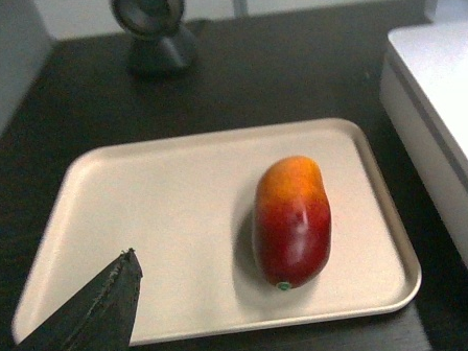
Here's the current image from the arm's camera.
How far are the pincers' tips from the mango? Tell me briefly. Looks like 196 mm.
